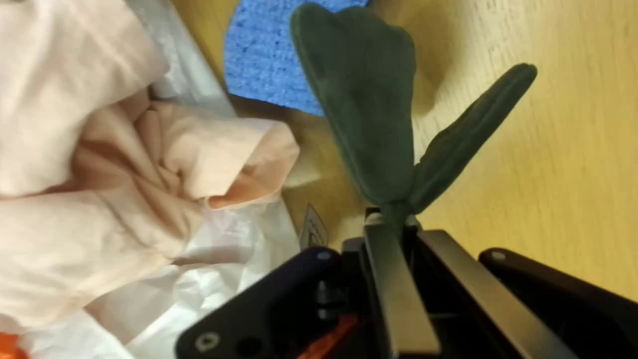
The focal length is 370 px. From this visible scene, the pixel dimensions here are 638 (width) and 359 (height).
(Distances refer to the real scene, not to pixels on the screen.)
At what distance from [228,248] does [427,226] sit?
148 millimetres

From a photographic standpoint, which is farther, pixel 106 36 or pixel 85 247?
pixel 85 247

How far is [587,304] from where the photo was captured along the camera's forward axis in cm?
8.6

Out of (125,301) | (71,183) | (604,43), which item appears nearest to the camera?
(71,183)

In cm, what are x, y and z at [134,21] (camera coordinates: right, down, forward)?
(-8.9, -7.6, 17.5)

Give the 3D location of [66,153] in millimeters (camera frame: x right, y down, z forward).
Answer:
(-127, -14, 183)

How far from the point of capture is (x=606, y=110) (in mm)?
231

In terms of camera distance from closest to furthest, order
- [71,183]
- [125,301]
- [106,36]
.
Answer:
1. [106,36]
2. [71,183]
3. [125,301]

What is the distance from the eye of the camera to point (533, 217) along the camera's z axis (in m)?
0.26

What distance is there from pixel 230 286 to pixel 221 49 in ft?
0.56

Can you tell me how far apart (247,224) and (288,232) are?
30mm

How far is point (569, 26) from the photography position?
0.701 feet

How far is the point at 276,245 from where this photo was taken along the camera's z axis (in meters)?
0.26

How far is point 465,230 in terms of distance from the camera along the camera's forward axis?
0.878 feet

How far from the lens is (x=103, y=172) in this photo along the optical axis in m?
0.20

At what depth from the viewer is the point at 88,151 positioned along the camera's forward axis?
196 mm

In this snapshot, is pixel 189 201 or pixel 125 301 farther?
pixel 125 301

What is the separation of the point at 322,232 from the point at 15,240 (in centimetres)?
17.9

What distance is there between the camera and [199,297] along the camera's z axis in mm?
274

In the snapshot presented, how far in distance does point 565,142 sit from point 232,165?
0.21 meters

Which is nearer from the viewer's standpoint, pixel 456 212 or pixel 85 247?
pixel 85 247

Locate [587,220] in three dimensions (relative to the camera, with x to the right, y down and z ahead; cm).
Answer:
(19.0, 2.8, 26.0)

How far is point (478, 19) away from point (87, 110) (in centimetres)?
21.7
